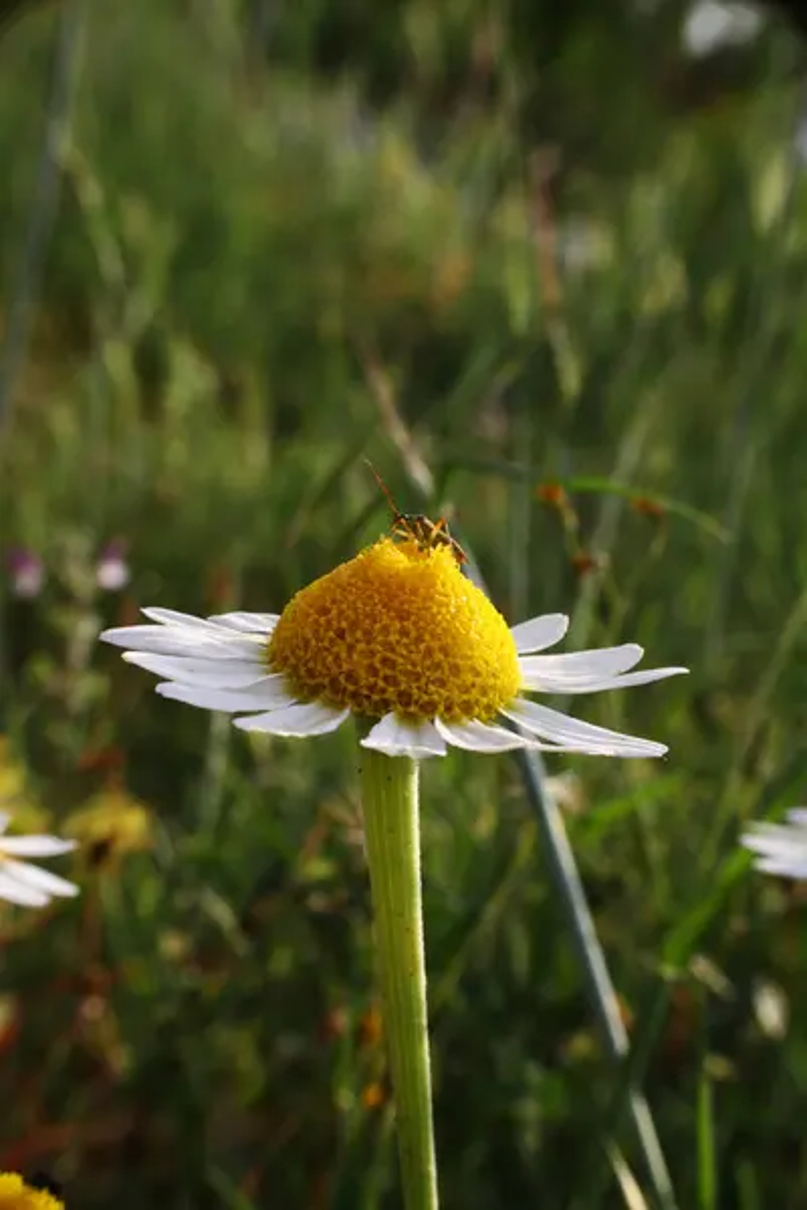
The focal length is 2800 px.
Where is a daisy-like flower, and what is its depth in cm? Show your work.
Position in the image: (388, 662)
Opposite edges: (105, 638), (686, 670)
Size in pixels = √((686 - 105)² + (670 - 638)²) = 582 px
Physical size ≈ 2.9 cm
Depth = focal length × physical size / size in pixels = 2800 × 2.9 / 582 = 14.0 cm
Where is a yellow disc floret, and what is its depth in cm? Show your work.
Position in the image: (398, 638)
Opposite edges: (279, 622), (517, 658)
Size in pixels = √((517 - 279)² + (658 - 622)²) = 241 px
Physical size ≈ 1.2 cm
Depth = focal length × physical size / size in pixels = 2800 × 1.2 / 241 = 13.9 cm
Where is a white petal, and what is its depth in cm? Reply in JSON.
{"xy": [598, 680], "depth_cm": 14.5}
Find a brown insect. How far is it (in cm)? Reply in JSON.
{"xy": [418, 525], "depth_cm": 15.4}
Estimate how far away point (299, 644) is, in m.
0.140
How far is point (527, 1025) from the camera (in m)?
0.202
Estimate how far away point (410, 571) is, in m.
0.143
